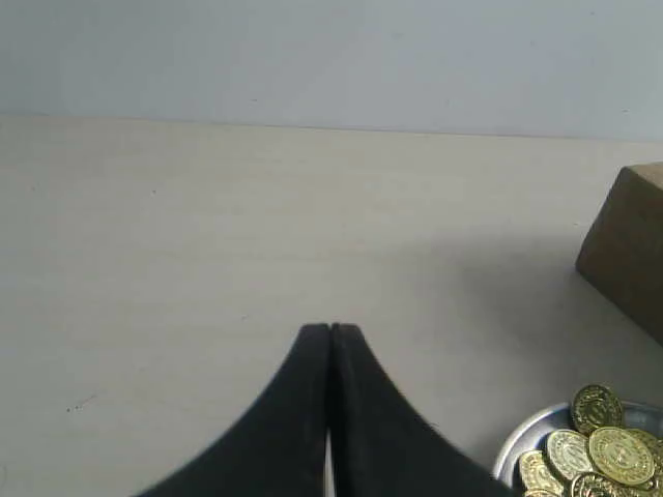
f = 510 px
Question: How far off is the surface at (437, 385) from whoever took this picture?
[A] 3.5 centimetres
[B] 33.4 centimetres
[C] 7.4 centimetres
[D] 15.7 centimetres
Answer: B

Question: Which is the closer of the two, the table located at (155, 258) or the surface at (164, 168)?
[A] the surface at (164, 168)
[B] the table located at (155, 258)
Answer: B

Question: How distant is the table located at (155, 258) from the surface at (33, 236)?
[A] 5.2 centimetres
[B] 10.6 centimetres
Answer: B

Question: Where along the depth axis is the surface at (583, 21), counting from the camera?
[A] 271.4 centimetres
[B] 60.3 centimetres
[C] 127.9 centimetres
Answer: B

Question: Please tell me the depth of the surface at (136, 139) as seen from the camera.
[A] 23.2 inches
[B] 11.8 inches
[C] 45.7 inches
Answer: A

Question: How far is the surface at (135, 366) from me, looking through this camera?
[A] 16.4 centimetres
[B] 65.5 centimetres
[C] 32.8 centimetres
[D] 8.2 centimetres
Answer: C

